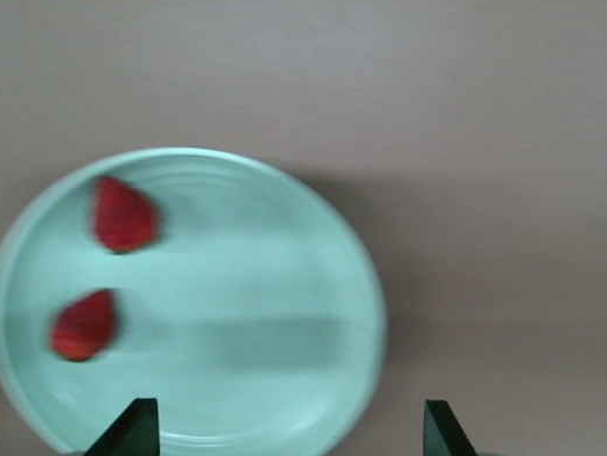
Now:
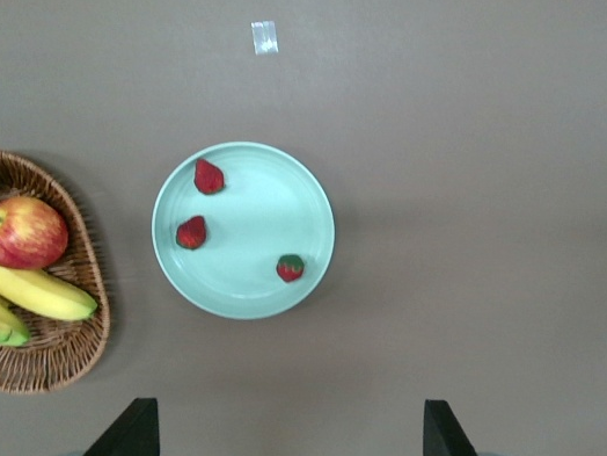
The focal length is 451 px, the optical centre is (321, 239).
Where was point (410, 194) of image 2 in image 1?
[528, 270]
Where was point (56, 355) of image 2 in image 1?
out of view
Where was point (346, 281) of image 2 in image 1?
[389, 419]
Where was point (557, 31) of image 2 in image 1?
out of view
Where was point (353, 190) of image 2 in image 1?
[422, 257]
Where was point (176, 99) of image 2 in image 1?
[63, 40]
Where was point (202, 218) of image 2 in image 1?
[111, 296]
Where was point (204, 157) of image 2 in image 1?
[114, 175]
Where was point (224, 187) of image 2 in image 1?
[159, 236]
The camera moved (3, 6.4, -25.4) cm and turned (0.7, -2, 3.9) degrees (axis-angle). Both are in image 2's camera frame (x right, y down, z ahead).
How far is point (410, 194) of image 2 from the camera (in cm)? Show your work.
Match in image 1: (528, 270)
Lens distortion: small
With the camera's turn undone = (528, 270) rotated by (-0.7, 2, -3.9) degrees = (549, 261)
Shift in x = 549 − 410 = 139 px
Pixels from centre = 549 − 321 = 228 px
Depth = (focal length × move right − pixels from centre × move ahead) ÷ shift = (451 × 3 − 228 × (-25.4)) ÷ 139 = (1353 − (-5791.2)) ÷ 139 = 7144.2 ÷ 139 = 51.4 cm
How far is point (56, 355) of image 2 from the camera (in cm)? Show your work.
Match in image 1: out of view, so can't triangulate
Depth ≈ 52.0 cm
